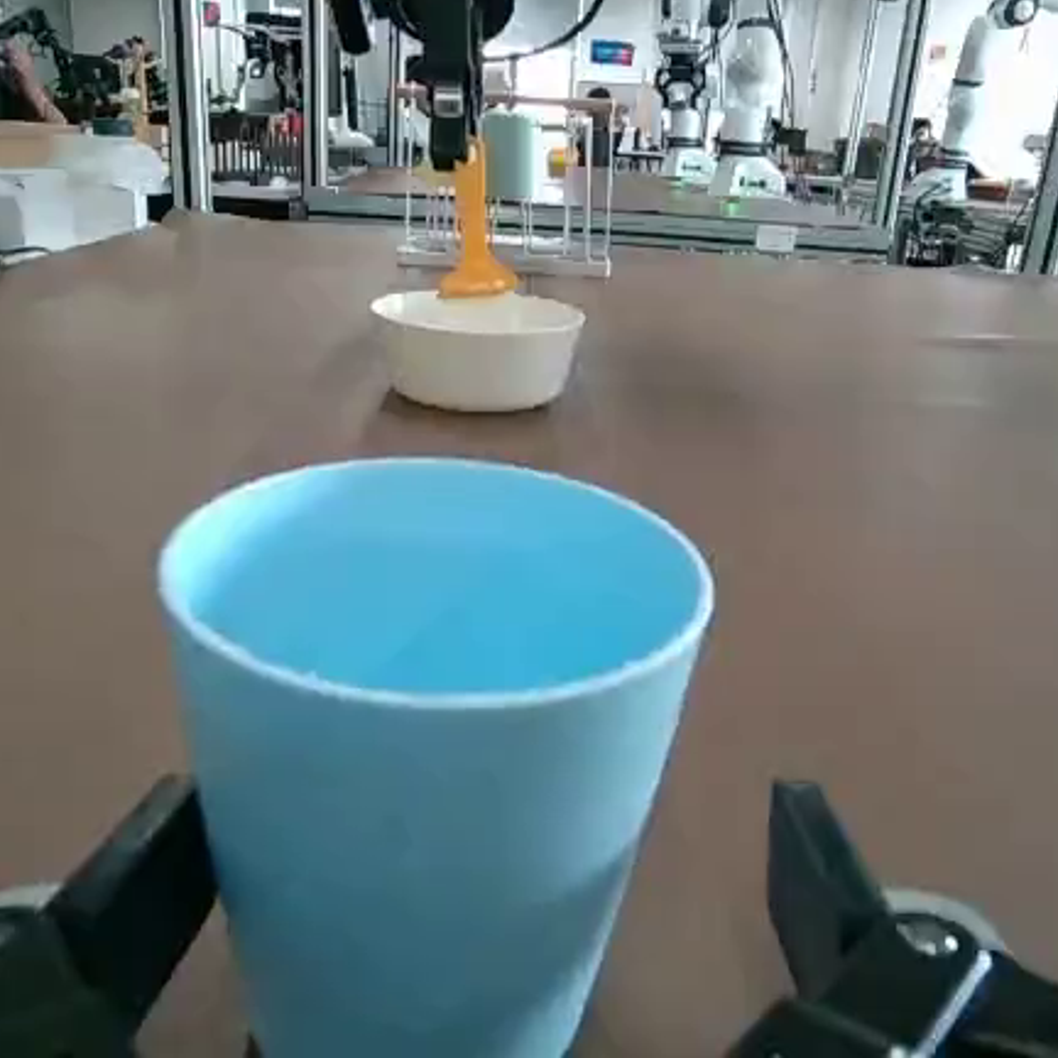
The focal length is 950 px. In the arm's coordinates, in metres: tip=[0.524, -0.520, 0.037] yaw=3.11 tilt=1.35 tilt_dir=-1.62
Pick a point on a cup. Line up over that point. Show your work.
Cup: pixel (432, 738)
Spot straight below the gripper: (490, 986)
Offset right in the image ≈ -0.006 m
Offset up in the image ≈ -0.042 m, after correcting for the viewing angle (in raw pixels, the point is above the landing spot)
Image right, in the arm's axes = (cos(yaw), sin(yaw)) = (cos(3.11), sin(3.11)) = (-1.000, 0.032)
Image up, in the arm's axes = (-sin(yaw), cos(yaw)) = (-0.032, -1.000)
Move = offset right * image right + offset up * image up = -0.006 * (-1.000, 0.032) + (-0.042) * (-0.032, -1.000) = (0.007, 0.042) m
New position = tip + move = (0.524, -0.520) + (0.007, 0.042) = (0.531, -0.478) m
Length of the move = sqrt(0.007^2 + 0.042^2) = 0.043 m
Lined up already (within 0.02 m)? 0.043 >= 0.02, so no
